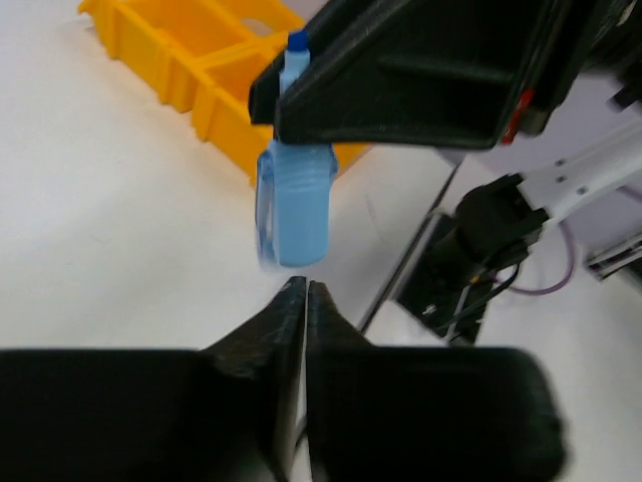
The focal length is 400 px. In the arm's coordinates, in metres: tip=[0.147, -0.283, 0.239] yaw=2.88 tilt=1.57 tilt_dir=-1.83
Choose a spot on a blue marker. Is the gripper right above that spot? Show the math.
Blue marker: at (295, 175)
Where the gripper would land: (194, 430)
Gap right in the picture ≈ -0.019 m (measured in the arm's xy plane; from this camera angle, the point appears right of the landing spot)
Gap up in the picture ≈ 0.014 m
Picture right, in the arm's axes = (cos(yaw), sin(yaw)) = (cos(2.88), sin(2.88)) = (-0.966, 0.259)
Picture up, in the arm's axes = (-sin(yaw), cos(yaw)) = (-0.259, -0.966)
Move = gap right * picture right + gap up * picture up = -0.019 * (-0.966, 0.259) + 0.014 * (-0.259, -0.966) = (0.015, -0.018) m
Target = tip + move = (0.147, -0.283) + (0.015, -0.018) = (0.162, -0.301) m
Length of the move = sqrt(0.015^2 + (-0.018)^2) = 0.023 m
Lined up (within 0.02 m)? 0.023 >= 0.02, so no
